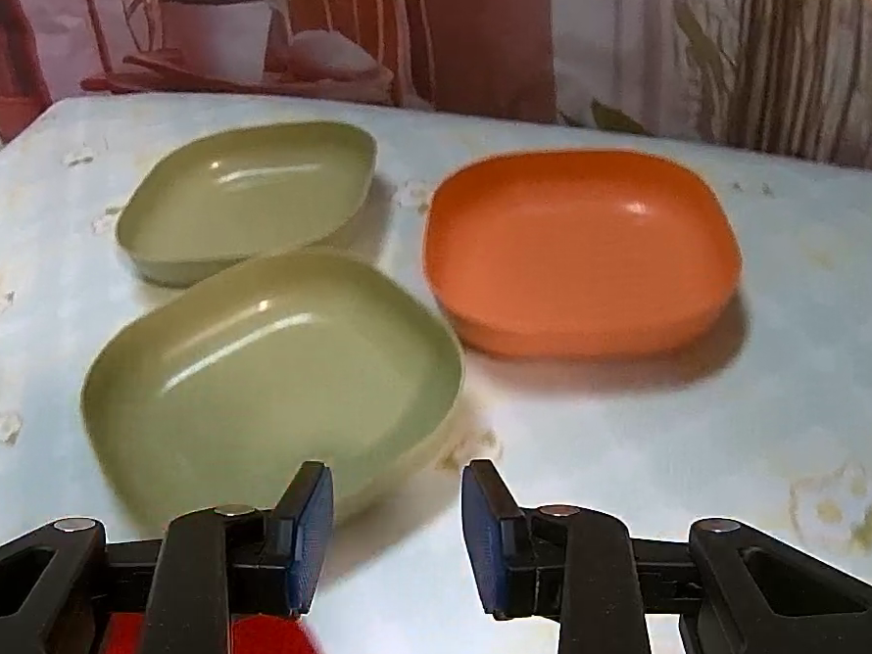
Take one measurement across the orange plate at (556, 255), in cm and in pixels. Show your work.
Real size ~ 15.2 cm
Edge pixels: (424, 254), (740, 254)
Size in pixels = 740 - 424 = 316 px
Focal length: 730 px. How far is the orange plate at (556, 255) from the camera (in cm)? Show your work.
Distance = focal length * real size / size in pixels = 730 * 15.2 / 316 = 35.1 cm
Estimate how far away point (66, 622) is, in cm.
6.7
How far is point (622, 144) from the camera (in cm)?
47.8
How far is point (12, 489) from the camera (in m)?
0.305
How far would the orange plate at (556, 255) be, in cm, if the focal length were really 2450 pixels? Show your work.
Distance = focal length * real size / size in pixels = 2450 * 15.2 / 316 = 117.8 cm
